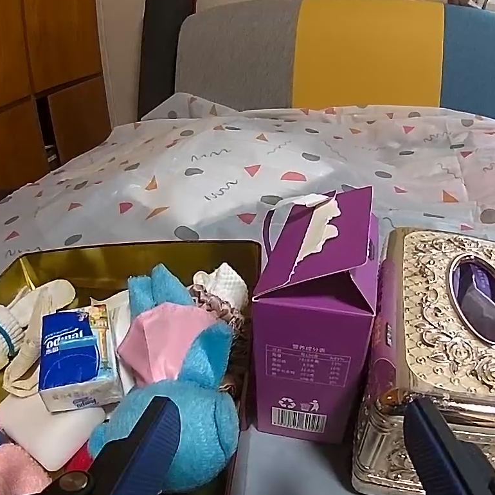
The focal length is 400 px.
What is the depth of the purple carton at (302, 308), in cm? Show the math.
True span ~ 5.8 cm
Endpoints: (252, 301), (373, 318)
Span in pixels = sqrt((373 - 252)**2 + (318 - 301)**2) = 122 px
Depth = focal length * true span / span in pixels = 400 * 5.8 / 122 = 19.0 cm
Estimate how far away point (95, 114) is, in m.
1.318
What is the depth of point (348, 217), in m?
0.211
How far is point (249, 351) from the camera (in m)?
0.250
